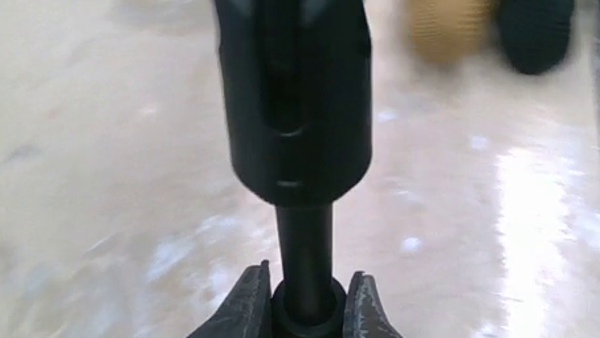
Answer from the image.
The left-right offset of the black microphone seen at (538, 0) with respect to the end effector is 111 mm to the right.
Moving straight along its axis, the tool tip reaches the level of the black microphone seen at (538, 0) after 190 mm.
